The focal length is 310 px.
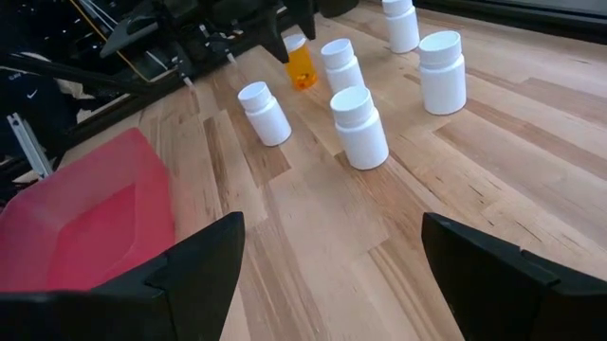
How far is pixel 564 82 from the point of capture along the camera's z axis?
278mm

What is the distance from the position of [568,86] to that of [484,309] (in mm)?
295

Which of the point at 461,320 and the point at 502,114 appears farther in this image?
the point at 502,114

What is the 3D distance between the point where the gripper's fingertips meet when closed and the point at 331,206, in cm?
17.1

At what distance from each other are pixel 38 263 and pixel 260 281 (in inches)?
11.75

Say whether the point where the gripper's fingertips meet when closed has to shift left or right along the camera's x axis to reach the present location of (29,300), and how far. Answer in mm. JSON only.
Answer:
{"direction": "left", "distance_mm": 41}

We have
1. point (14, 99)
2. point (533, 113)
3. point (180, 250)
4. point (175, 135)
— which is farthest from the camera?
point (14, 99)

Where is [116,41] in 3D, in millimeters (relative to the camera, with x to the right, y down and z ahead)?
(-691, -467, 1094)

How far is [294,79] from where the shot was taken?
0.45 metres

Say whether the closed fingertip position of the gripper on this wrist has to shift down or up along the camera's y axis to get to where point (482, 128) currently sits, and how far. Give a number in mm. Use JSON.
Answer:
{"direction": "up", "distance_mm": 57}

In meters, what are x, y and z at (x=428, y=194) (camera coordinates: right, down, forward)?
(0.098, 0.019, 0.250)

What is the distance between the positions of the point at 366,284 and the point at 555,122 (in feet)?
0.68

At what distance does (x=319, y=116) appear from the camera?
39.3 centimetres

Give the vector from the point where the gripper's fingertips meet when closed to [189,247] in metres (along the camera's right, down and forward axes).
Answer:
(-0.040, 0.000, -0.034)

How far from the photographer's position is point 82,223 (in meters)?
0.42

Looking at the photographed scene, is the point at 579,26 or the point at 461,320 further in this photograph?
the point at 579,26

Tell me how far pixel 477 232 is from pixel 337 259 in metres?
0.16

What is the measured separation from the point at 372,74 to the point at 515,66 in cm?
16.4

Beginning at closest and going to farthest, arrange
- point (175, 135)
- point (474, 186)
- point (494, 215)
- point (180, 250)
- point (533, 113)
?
point (180, 250)
point (494, 215)
point (474, 186)
point (533, 113)
point (175, 135)

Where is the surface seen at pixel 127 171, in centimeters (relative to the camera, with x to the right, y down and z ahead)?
(-25.8, 0.2, 43.6)

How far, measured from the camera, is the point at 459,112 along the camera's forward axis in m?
0.30

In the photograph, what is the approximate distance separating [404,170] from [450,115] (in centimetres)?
8.4

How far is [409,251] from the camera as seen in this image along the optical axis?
222 millimetres

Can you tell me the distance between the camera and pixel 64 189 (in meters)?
0.41

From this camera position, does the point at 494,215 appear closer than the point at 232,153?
Yes

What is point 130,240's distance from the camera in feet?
1.16

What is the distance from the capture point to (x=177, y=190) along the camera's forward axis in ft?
1.29
